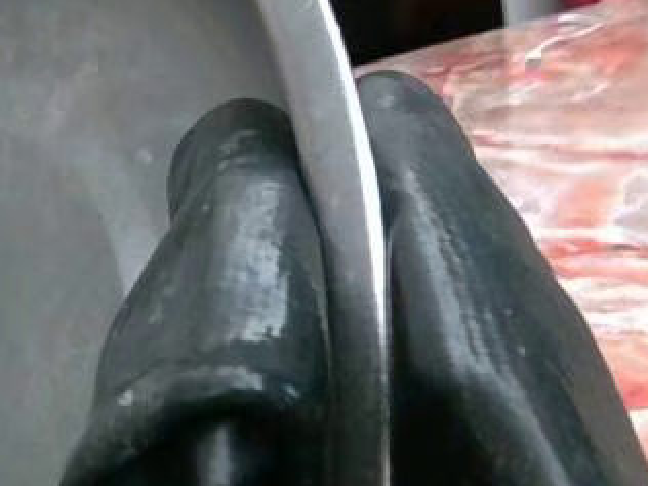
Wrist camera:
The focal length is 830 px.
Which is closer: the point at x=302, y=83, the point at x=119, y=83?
The point at x=302, y=83.
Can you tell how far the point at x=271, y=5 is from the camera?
Roughly 75 mm from the viewpoint.
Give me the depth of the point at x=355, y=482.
About 66 mm from the camera.
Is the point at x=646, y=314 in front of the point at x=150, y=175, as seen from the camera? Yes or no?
No.
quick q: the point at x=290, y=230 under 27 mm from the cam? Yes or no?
No.
